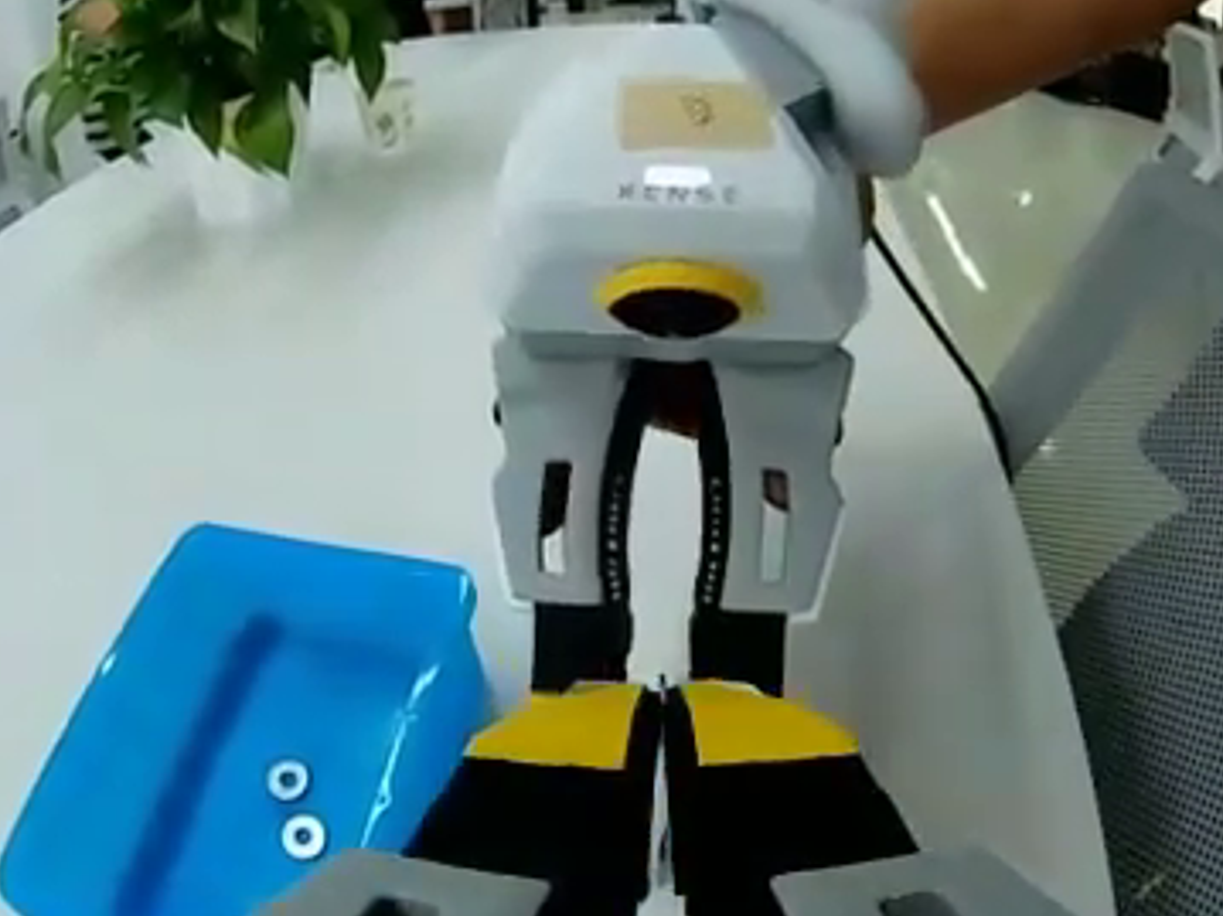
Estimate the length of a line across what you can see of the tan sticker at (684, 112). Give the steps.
Real size ≈ 2.5 cm
Endpoints: (621, 112), (771, 112)
Size in the image = 771 - 621 = 150 px
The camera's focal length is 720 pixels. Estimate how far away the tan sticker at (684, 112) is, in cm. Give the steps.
Distance = focal length * real size / size in the image = 720 * 2.5 / 150 = 12.0 cm
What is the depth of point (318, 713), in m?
0.22
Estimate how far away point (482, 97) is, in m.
0.99
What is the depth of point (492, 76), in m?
1.13
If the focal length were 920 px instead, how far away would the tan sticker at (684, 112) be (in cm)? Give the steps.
Distance = focal length * real size / size in the image = 920 * 2.5 / 150 = 15.3 cm
